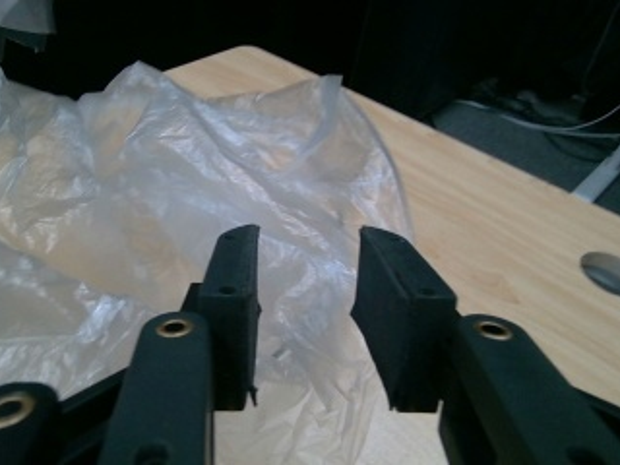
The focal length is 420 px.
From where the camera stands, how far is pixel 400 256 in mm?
91

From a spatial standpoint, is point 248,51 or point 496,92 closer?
point 248,51

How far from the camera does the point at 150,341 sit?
2.43 inches

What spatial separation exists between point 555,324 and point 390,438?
163mm

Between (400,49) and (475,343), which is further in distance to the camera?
(400,49)

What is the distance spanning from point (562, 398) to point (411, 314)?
0.99 inches

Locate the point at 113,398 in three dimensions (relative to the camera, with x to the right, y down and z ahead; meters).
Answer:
(-0.030, 0.025, 0.062)

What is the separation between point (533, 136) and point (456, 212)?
66.34 inches

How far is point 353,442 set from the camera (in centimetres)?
23.7

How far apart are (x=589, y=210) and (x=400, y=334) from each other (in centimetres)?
43.9

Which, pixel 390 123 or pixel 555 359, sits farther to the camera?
pixel 390 123

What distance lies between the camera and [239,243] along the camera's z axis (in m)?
0.095

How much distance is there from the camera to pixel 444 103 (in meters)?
1.874

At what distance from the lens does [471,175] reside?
45.8 centimetres

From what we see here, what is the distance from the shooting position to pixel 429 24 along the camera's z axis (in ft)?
4.634

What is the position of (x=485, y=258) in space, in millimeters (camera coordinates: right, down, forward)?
(148, 22, 373)

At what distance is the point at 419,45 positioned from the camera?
1462mm
